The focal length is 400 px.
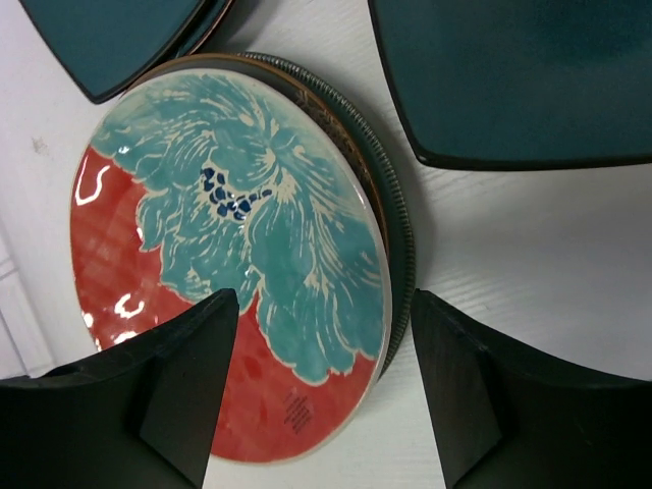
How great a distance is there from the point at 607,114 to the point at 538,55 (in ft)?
0.100

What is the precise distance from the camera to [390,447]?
23.6cm

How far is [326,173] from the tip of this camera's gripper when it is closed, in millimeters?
58

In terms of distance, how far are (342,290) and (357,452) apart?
12.4cm

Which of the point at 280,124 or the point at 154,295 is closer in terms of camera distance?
the point at 280,124

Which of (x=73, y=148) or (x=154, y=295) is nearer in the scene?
(x=154, y=295)

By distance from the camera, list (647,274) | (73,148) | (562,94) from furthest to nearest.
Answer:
(73,148) → (647,274) → (562,94)

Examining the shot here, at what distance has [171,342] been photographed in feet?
0.305

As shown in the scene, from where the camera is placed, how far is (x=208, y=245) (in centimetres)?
22.7

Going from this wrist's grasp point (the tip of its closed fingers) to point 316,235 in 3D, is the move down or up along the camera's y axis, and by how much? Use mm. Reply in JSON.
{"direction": "up", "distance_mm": 24}

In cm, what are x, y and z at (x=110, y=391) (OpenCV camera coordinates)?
(-3.4, 2.4, 6.5)

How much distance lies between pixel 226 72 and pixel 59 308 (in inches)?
11.75

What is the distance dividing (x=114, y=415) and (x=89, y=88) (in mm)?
236

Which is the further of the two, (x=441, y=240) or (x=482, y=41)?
(x=441, y=240)

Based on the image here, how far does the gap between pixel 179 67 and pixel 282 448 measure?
0.684ft

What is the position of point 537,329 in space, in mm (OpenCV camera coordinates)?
(101, 41, 187)

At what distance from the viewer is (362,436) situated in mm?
243

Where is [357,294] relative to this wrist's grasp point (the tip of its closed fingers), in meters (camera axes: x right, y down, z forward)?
(0.016, 0.003, 0.032)

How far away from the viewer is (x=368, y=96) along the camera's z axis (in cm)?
20.0

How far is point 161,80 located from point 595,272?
0.746 feet

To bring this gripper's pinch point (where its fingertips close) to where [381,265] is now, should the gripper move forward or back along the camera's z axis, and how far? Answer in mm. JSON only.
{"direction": "forward", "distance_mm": 21}

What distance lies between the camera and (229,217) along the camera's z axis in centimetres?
21.8

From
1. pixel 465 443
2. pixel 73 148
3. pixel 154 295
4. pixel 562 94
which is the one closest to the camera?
pixel 465 443

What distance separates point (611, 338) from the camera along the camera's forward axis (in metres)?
0.174

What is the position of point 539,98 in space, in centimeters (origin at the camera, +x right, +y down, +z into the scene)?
(7.6, -5.1, 14.0)

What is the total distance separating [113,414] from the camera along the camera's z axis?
0.214 feet

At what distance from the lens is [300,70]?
0.191 metres
